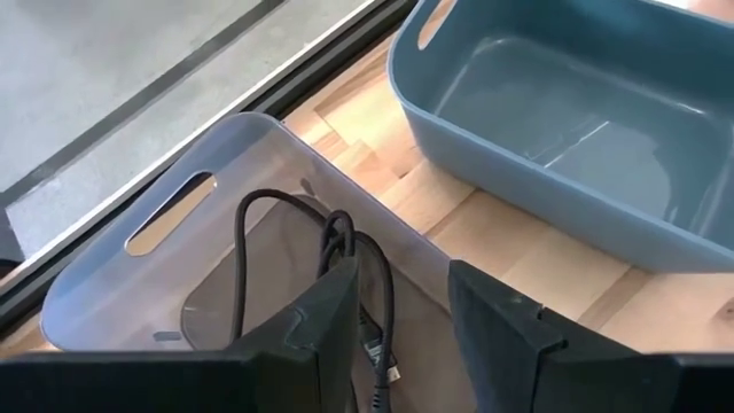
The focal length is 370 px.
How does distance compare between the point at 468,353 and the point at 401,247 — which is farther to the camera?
the point at 401,247

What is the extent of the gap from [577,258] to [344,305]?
0.191 meters

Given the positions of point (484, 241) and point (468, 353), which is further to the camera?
point (484, 241)

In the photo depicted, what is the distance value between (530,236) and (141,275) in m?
0.253

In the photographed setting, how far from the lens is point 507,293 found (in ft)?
0.267

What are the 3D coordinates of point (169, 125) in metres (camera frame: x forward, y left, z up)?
(1.456, 0.793, 0.335)

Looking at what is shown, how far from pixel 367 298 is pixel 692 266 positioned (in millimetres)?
163

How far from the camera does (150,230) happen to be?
0.733 feet

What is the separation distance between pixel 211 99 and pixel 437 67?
142.1cm

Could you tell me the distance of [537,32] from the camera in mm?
263

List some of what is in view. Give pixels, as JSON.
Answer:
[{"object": "black HDMI cable", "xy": [349, 235]}, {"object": "clear bin", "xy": [161, 248]}]

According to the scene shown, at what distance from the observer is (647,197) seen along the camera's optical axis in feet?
0.739

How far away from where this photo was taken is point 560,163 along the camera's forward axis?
239 millimetres

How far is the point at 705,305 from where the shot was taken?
0.203 metres

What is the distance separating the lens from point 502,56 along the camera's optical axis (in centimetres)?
27.1

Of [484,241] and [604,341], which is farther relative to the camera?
[484,241]

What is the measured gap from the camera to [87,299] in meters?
0.202

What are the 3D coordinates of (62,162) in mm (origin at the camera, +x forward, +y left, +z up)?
(1486, 1246, 195)
